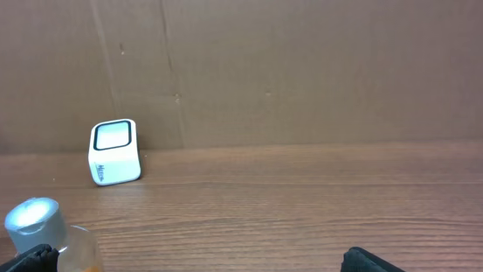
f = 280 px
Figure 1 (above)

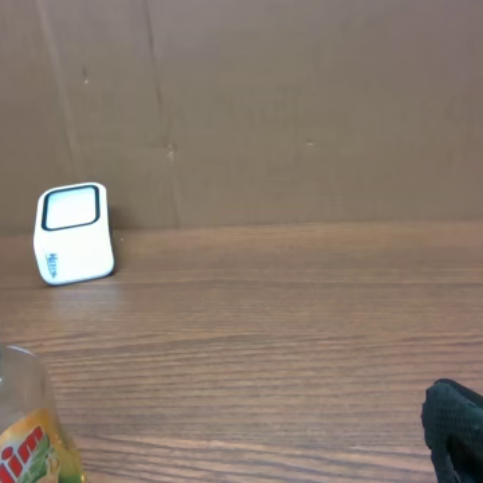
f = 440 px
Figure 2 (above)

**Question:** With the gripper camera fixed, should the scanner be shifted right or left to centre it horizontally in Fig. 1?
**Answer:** Right

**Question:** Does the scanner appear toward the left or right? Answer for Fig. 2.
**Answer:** Left

